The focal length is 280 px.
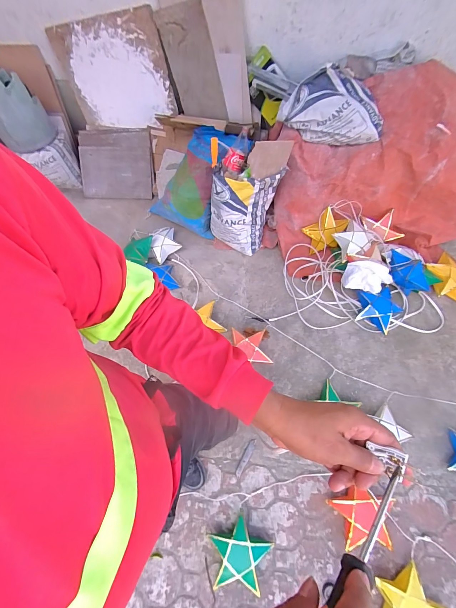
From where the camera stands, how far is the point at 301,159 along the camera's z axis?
1.59 metres

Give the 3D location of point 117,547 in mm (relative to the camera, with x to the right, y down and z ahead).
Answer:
(-92, 203, 236)

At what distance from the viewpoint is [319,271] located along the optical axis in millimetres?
1609

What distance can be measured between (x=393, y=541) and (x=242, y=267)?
139.2cm

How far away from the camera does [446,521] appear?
1130 mm

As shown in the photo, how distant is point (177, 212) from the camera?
161.5 cm

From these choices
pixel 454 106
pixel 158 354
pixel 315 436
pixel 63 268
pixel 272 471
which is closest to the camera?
pixel 63 268

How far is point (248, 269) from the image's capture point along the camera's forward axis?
5.515 feet

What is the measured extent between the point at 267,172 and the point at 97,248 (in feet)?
4.31

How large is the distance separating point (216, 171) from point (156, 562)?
169.8 cm

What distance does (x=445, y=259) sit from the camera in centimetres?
162.6

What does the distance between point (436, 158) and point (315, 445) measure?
64.94 inches

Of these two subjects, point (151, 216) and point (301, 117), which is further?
point (151, 216)

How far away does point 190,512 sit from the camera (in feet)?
3.88

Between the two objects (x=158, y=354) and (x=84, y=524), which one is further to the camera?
(x=158, y=354)

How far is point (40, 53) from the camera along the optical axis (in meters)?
1.57

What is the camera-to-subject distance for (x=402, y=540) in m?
1.07

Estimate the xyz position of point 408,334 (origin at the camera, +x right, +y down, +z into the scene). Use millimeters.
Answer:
(933, 160, 1463)

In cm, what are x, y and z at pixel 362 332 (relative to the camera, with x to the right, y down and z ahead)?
(70.0, 14.6, 147.3)

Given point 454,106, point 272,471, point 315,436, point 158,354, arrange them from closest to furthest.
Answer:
point 315,436 < point 158,354 < point 272,471 < point 454,106

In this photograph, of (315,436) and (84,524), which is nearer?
(84,524)

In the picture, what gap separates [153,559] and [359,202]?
193.5cm

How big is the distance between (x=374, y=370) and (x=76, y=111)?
232.3 cm
